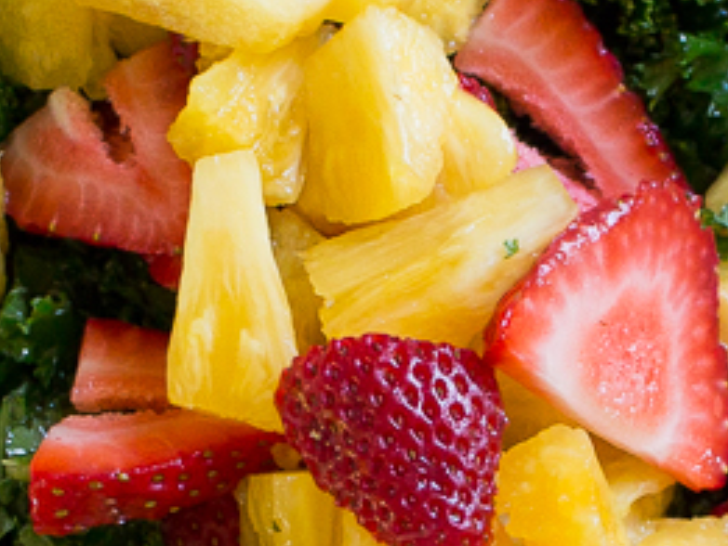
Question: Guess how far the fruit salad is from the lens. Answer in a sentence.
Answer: Its depth is about 14.9 inches.

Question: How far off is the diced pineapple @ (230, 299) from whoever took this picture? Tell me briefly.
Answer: 15.4 inches, roughly.

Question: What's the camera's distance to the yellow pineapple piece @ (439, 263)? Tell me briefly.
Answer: Roughly 15.5 inches.

